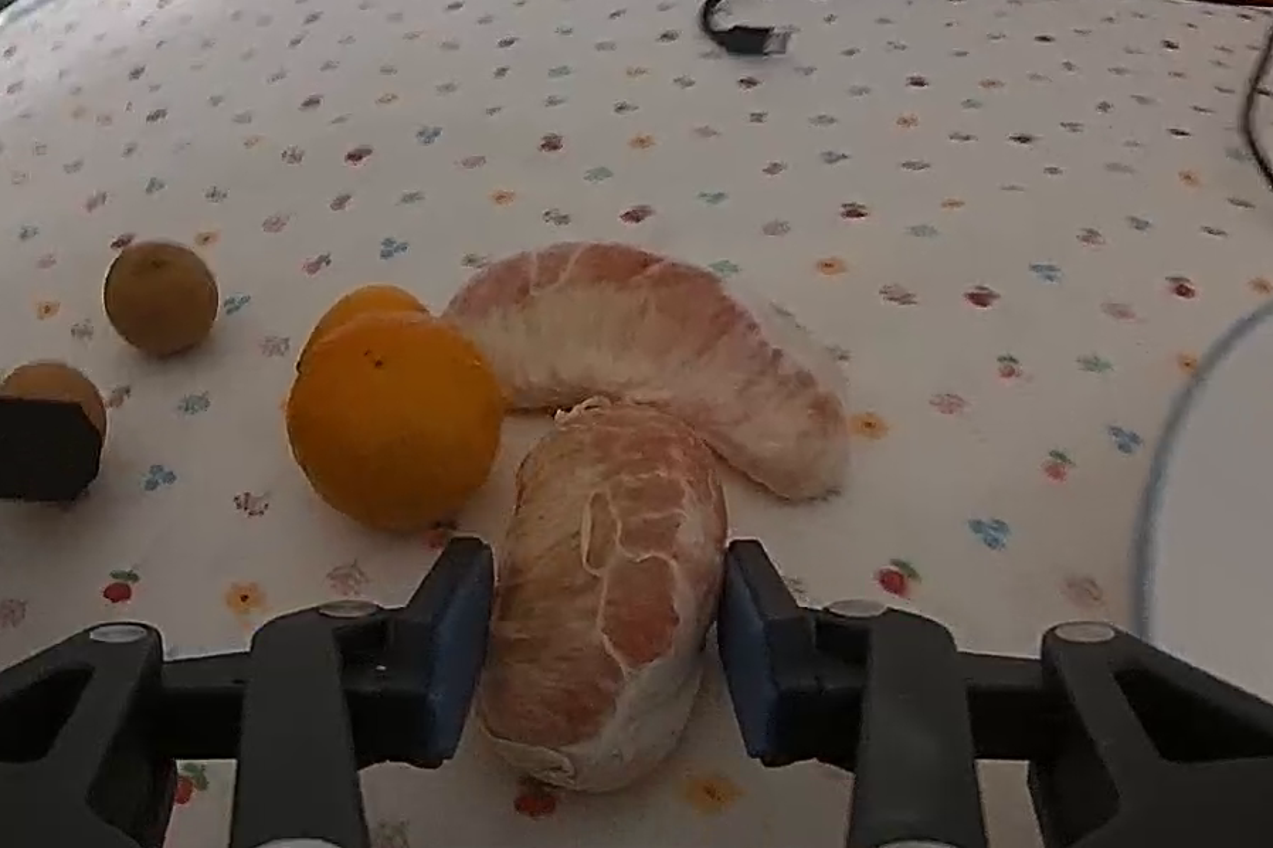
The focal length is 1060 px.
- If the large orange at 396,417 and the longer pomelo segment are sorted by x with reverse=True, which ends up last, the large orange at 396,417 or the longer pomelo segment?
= the large orange
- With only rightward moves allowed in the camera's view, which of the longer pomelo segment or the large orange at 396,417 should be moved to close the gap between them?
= the large orange
